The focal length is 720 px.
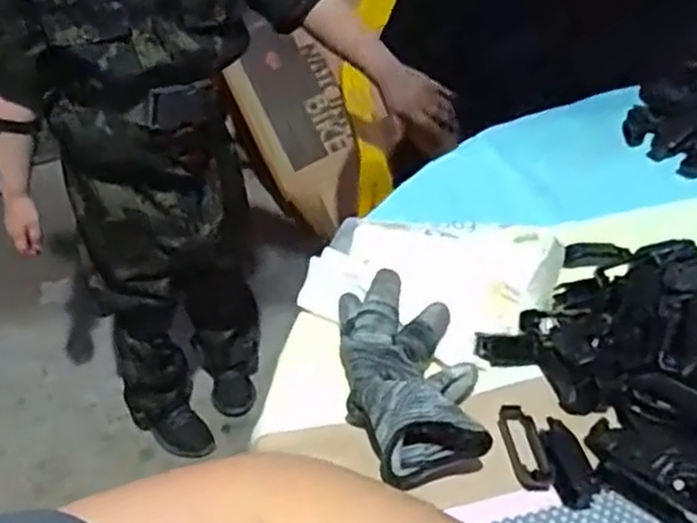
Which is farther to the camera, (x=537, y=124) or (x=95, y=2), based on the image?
(x=95, y=2)

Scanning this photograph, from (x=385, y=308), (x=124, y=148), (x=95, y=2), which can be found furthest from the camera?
(x=124, y=148)

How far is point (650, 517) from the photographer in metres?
0.39

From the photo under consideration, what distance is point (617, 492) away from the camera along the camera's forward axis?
15.54 inches

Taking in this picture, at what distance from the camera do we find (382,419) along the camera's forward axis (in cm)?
38.4

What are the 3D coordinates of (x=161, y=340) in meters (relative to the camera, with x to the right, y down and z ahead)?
(-0.342, 0.144, 1.283)

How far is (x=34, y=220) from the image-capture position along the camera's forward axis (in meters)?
1.07

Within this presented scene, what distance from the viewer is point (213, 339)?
1446 mm

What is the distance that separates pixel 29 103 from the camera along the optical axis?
3.334 ft

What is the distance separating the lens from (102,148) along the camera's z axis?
105.7cm

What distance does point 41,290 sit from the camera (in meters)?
1.96

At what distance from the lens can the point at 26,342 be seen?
5.662 feet

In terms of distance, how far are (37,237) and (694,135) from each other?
2.928 ft

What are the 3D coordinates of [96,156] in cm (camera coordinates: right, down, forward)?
(-38.5, -16.2, 106.7)

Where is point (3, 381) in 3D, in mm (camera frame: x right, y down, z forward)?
(-827, 288, 1640)

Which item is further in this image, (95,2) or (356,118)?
(356,118)

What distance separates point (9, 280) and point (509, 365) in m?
1.87

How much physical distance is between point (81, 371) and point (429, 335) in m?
1.38

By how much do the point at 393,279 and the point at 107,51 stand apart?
0.68 meters

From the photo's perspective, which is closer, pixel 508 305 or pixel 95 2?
pixel 508 305

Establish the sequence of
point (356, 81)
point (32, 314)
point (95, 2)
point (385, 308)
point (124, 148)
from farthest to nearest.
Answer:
point (32, 314), point (356, 81), point (124, 148), point (95, 2), point (385, 308)

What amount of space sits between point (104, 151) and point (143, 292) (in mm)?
261

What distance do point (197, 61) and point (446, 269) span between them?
0.64 meters
